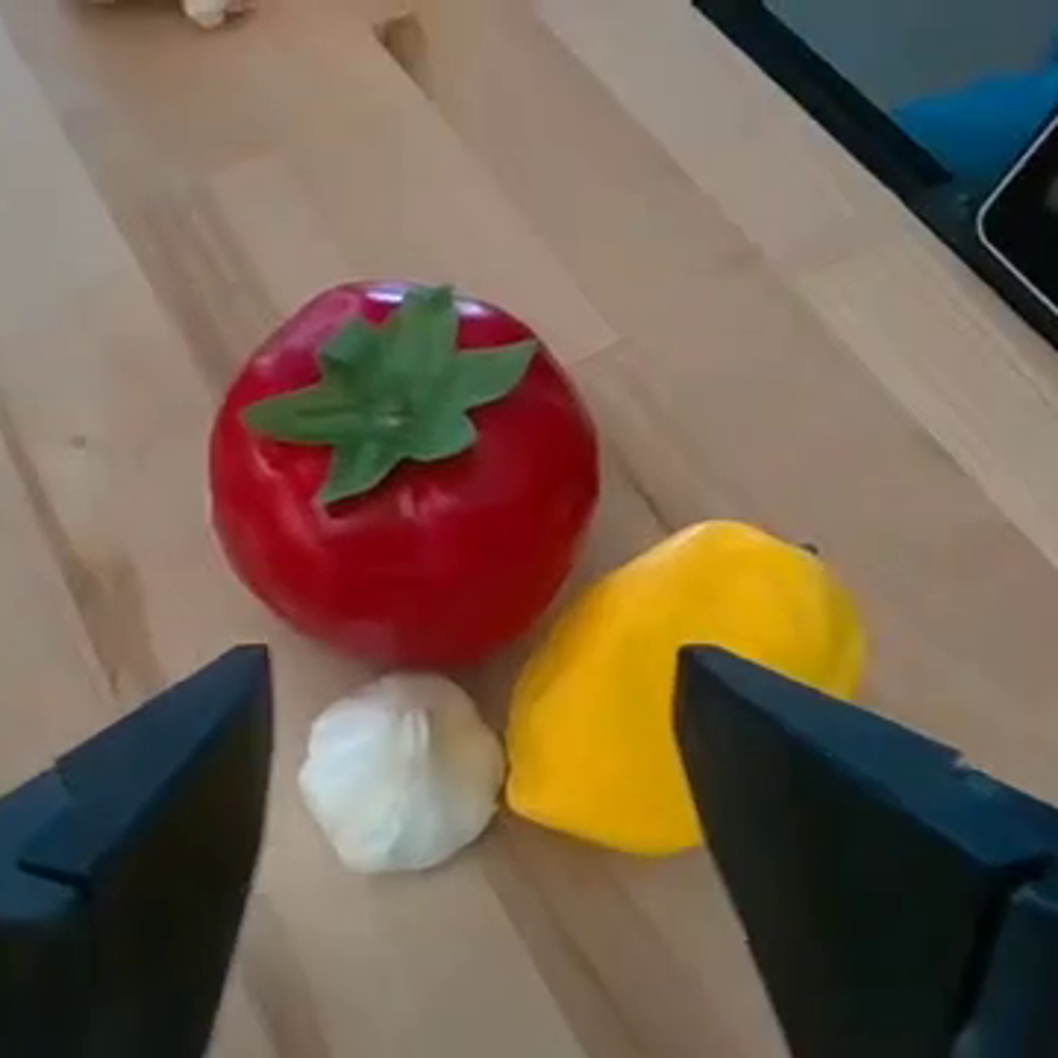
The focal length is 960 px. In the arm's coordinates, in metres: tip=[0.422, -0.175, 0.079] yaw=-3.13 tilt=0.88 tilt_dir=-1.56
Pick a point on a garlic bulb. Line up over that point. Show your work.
Garlic bulb: at (401, 774)
Where the gripper would land: (454, 833)
Offset right in the picture ≈ -0.009 m
Offset up in the picture ≈ 0.009 m
Picture right, in the arm's axes = (cos(yaw), sin(yaw)) = (cos(-3.13), sin(-3.13)) = (-1.000, -0.012)
Picture up, in the arm's axes = (-sin(yaw), cos(yaw)) = (0.012, -1.000)
Move = offset right · picture right + offset up · picture up = -0.009 · (-1.000, -0.012) + 0.009 · (0.012, -1.000) = (0.009, -0.009) m
Target = tip + move = (0.422, -0.175) + (0.009, -0.009) = (0.431, -0.184) m
Length of the move = √(0.009² + (-0.009)²) = 0.013 m
Lined up already (within 0.02 m)? 0.013 < 0.02, so yes
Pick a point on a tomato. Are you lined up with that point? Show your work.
Tomato: at (401, 442)
Where the gripper would land: (454, 833)
Offset right in the picture ≈ -0.008 m
Offset up in the picture ≈ 0.047 m
Picture right, in the arm's axes = (cos(yaw), sin(yaw)) = (cos(-3.13), sin(-3.13)) = (-1.000, -0.012)
Picture up, in the arm's axes = (-sin(yaw), cos(yaw)) = (0.012, -1.000)
Move = offset right · picture right + offset up · picture up = -0.008 · (-1.000, -0.012) + 0.047 · (0.012, -1.000) = (0.009, -0.047) m
Target = tip + move = (0.422, -0.175) + (0.009, -0.047) = (0.431, -0.222) m
Length of the move = √(0.009² + (-0.047)²) = 0.048 m
Lined up (within 0.02 m)? 0.048 ≥ 0.02, so no
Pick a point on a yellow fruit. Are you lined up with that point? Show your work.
Yellow fruit: at (727, 589)
Where the gripper would land: (454, 833)
Offset right in the picture ≈ 0.044 m
Offset up in the picture ≈ 0.032 m
Picture right, in the arm's axes = (cos(yaw), sin(yaw)) = (cos(-3.13), sin(-3.13)) = (-1.000, -0.012)
Picture up, in the arm's axes = (-sin(yaw), cos(yaw)) = (0.012, -1.000)
Move = offset right · picture right + offset up · picture up = 0.044 · (-1.000, -0.012) + 0.032 · (0.012, -1.000) = (-0.044, -0.033) m
Target = tip + move = (0.422, -0.175) + (-0.044, -0.033) = (0.378, -0.208) m
Length of the move = √((-0.044)² + (-0.033)²) = 0.055 m
Lined up (within 0.02 m)? 0.055 ≥ 0.02, so no
